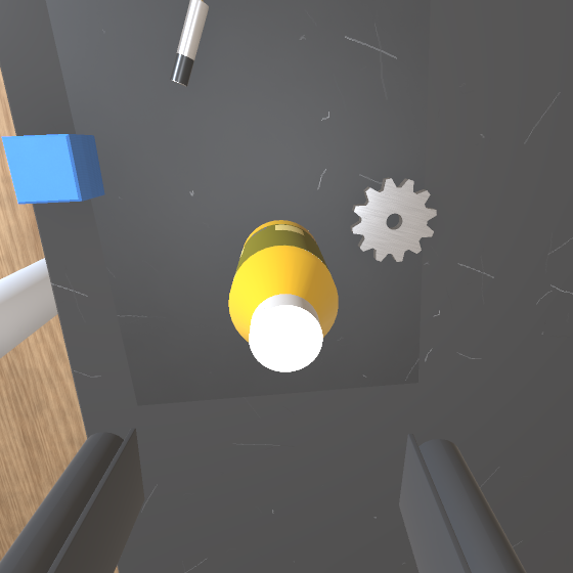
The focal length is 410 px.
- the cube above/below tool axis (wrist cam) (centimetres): up: 6.7
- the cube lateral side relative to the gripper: left
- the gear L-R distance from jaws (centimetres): right: 8.1
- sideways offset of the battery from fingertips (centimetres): left: 5.4
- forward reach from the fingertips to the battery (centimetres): 17.9
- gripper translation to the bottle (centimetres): right: 0.1, up: 1.9 and forward: 7.6
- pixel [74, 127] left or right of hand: left
